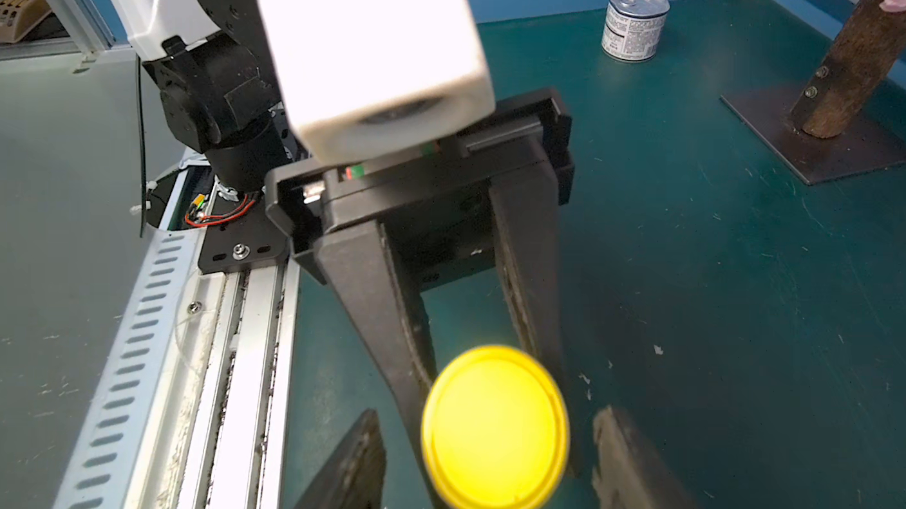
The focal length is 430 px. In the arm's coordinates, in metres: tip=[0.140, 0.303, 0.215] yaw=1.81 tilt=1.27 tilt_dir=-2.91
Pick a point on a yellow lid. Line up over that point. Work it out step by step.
Yellow lid: at (494, 432)
Going straight down, the gripper lands at: (484, 440)
Offset right in the picture ≈ 0.002 m
Offset up in the picture ≈ 0.001 m
Picture right, in the arm's axes = (cos(yaw), sin(yaw)) = (cos(1.81), sin(1.81)) = (-0.237, 0.972)
Picture up, in the arm's axes = (-sin(yaw), cos(yaw)) = (-0.972, -0.237)
Move = offset right · picture right + offset up · picture up = 0.002 · (-0.237, 0.972) + 0.001 · (-0.972, -0.237) = (-0.001, 0.002) m
New position = tip + move = (0.140, 0.303) + (-0.001, 0.002) = (0.139, 0.305) m
Length of the move = √((-0.001)² + 0.002²) = 0.002 m
Lined up before the move (within 0.02 m)? 0.002 < 0.02, so yes
